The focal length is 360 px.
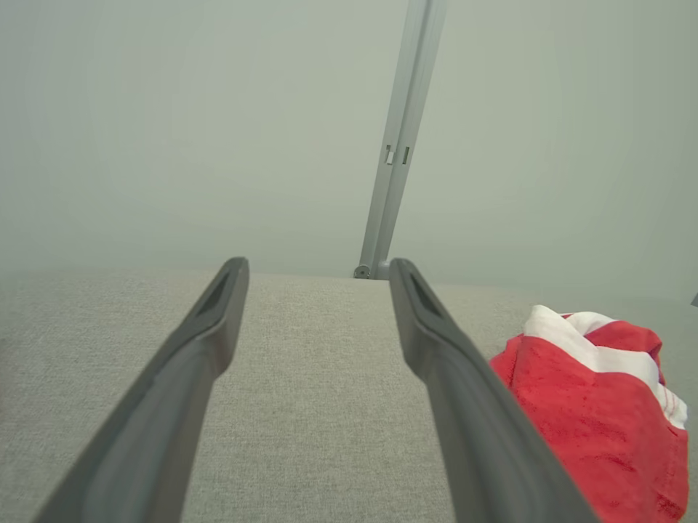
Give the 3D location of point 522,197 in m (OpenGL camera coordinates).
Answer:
(0.384, 0.144, -0.831)

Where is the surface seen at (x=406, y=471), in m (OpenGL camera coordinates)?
(0.037, -0.136, -0.238)

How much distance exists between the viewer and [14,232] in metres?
0.620

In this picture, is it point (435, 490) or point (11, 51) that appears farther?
point (11, 51)

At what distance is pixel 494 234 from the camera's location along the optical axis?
0.864 metres

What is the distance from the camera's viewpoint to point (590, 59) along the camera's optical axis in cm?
71.6

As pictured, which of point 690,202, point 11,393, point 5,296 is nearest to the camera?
point 11,393

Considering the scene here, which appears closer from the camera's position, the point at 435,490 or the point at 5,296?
the point at 435,490

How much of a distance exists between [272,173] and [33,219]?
1.566ft

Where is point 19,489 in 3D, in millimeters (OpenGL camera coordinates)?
(-185, -131, -177)

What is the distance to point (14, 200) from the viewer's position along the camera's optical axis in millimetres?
594

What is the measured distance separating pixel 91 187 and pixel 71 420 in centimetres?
55.8

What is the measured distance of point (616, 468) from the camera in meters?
0.215

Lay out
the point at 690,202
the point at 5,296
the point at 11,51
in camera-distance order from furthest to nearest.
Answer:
the point at 690,202
the point at 11,51
the point at 5,296

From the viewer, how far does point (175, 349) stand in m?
0.071

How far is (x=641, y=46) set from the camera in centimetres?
72.5

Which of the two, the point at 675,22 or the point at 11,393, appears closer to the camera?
the point at 11,393

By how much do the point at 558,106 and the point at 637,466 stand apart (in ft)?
2.400

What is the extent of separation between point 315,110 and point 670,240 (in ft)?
3.154

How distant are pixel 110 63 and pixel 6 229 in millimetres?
394

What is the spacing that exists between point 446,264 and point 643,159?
0.492 m

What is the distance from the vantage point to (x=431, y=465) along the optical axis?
245mm

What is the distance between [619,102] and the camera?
0.770 metres
